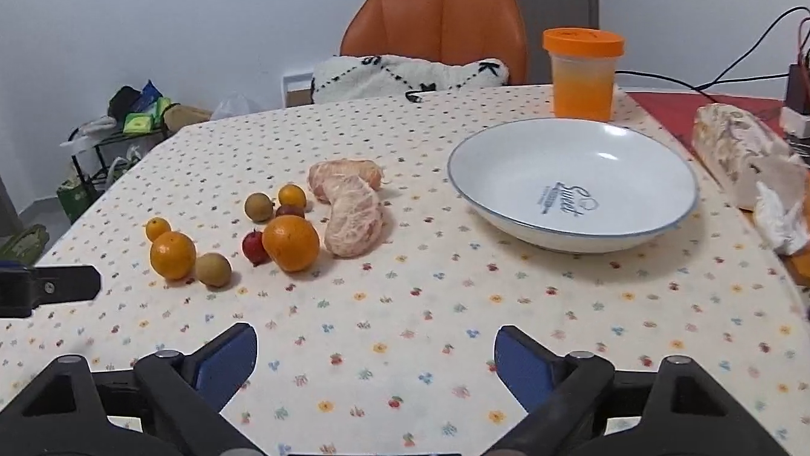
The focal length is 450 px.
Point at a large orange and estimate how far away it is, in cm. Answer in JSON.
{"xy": [289, 238], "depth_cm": 31.1}
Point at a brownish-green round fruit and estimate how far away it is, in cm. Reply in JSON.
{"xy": [212, 269], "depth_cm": 31.5}
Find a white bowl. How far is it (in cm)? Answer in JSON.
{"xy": [574, 186], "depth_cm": 36.3}
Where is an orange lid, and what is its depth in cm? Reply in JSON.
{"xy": [571, 42], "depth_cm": 44.4}
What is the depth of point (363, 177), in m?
0.391
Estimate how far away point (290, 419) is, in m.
0.219
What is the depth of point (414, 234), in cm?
34.7
